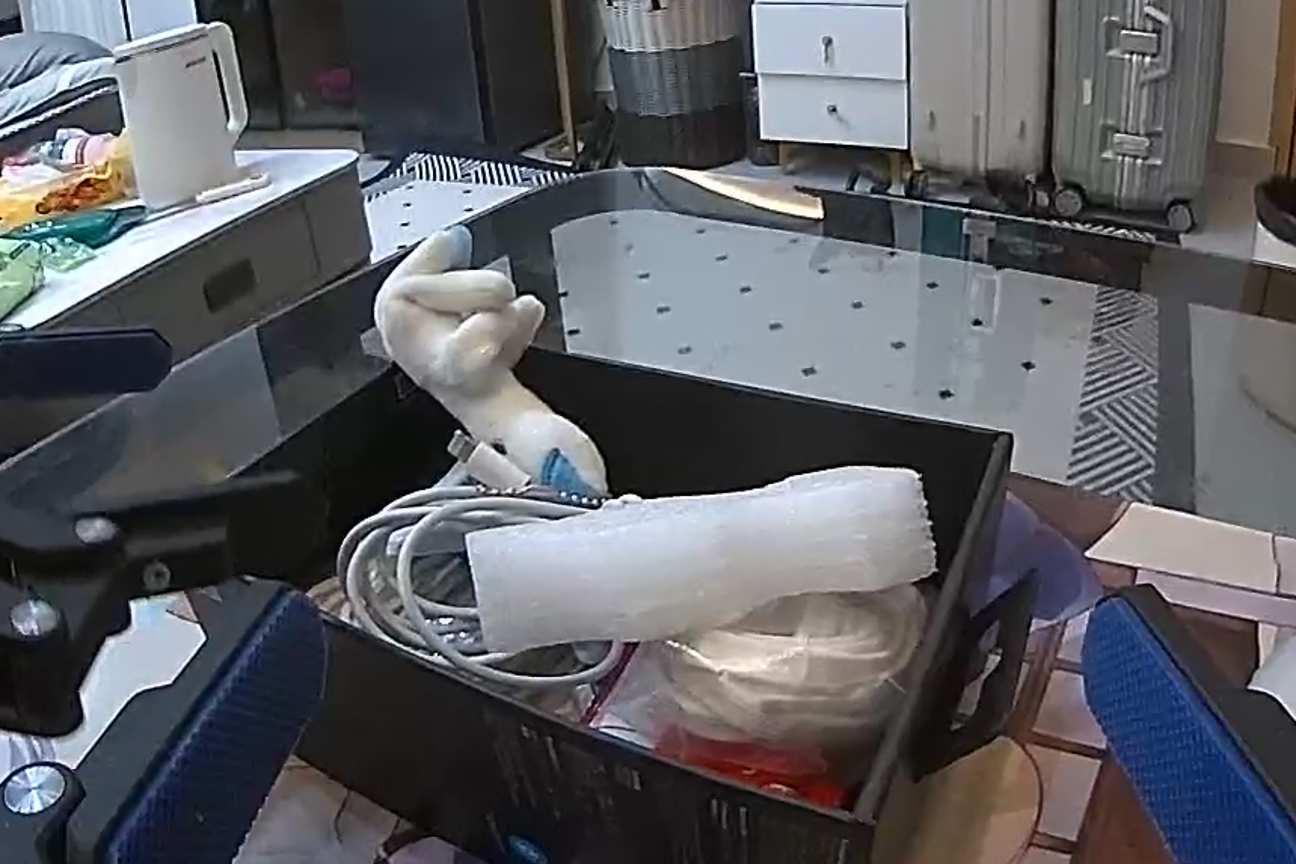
- Suppose a cable pulls the foam roll and the white kettle toward the lens at the same speed. Does the foam roll arrive first?
= yes
- To push the white kettle away from the foam roll, should I put my hand on the right or left side of the white kettle, as seen from the camera?
= right
- In pixel coordinates, is x of the foam roll minus x of the white kettle positive or negative?
= positive
- To focus on the foam roll instead of the white kettle, should a photographer set the lens farther or nearer?
= nearer
- Which of the foam roll or the white kettle sits with a smaller gap to the image's upper border?
= the white kettle
- If the items were listed from top to bottom as they appear in the image, would the white kettle come after the foam roll?
= no
